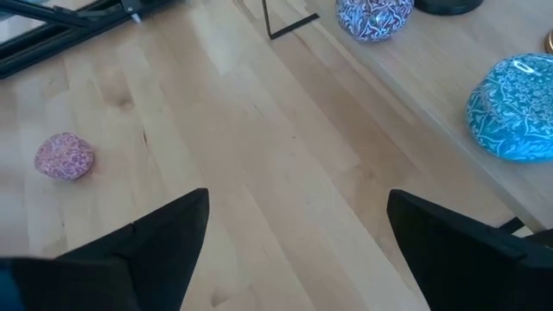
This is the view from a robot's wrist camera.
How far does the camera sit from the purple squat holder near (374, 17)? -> Roughly 21.3 cm from the viewpoint.
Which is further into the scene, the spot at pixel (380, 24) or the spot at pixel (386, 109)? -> The farther one is the spot at pixel (386, 109).
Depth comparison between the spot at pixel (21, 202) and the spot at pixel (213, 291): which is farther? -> The spot at pixel (21, 202).
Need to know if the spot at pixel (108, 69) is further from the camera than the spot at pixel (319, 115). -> yes
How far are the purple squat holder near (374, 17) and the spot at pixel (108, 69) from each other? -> The distance is about 46.7 cm.
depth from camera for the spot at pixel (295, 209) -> About 33.8 cm.
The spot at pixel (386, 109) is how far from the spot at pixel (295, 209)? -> About 18.6 cm apart.
